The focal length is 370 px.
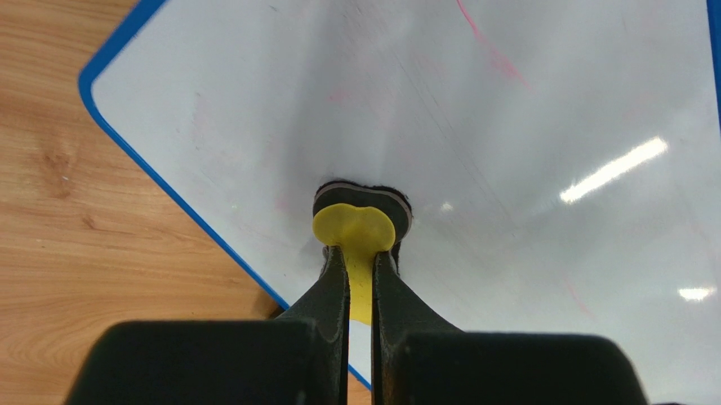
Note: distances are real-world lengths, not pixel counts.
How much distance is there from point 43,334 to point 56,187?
0.095 m

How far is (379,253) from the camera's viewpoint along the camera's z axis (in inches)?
5.15

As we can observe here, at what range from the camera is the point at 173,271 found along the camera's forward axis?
0.734ft

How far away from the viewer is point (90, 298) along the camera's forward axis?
217mm

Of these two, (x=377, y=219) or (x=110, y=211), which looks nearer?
(x=377, y=219)

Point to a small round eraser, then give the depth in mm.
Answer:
(354,227), 129 mm

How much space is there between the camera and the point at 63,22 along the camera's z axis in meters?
0.171

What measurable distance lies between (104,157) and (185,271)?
7.9 centimetres

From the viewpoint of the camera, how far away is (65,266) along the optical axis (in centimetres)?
20.7

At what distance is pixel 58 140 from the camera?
0.610 ft

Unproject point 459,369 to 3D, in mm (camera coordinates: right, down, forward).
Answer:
(9, 15, 34)

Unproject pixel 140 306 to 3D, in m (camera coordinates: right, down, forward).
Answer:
(-0.140, 0.063, 0.226)

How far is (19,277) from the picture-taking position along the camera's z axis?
203 millimetres

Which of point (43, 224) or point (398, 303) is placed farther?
point (43, 224)

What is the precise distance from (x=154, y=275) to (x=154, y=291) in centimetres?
1.2

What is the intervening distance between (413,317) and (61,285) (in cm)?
22.8

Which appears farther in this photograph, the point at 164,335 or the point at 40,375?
the point at 40,375

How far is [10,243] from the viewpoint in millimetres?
197
